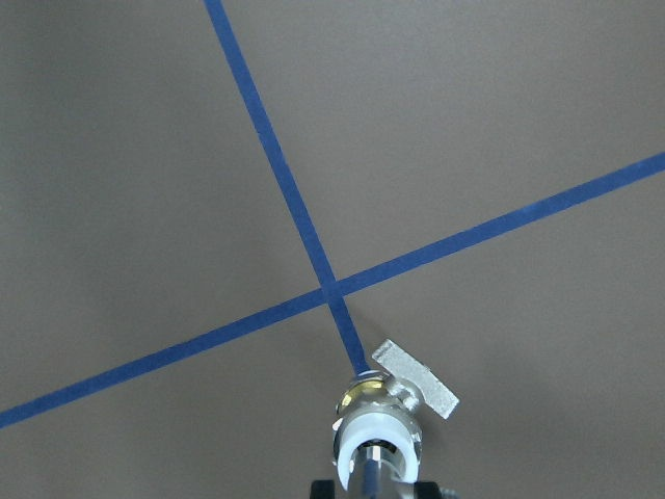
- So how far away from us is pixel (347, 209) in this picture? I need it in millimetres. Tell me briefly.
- From where the picture was taken, pixel (347, 209) is about 294 mm away.
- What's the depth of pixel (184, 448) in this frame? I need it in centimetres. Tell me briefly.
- The distance from the camera to pixel (184, 448) is 30.5 cm.
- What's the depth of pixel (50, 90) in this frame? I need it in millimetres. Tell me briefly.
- The distance between the lens and pixel (50, 90) is 310 mm.
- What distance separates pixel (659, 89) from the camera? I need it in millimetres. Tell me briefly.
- The distance from the camera to pixel (659, 89) is 276 mm.
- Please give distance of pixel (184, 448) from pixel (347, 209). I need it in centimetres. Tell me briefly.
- Measured point to point, pixel (184, 448) and pixel (347, 209) are 18.4 cm apart.
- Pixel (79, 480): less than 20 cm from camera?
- No
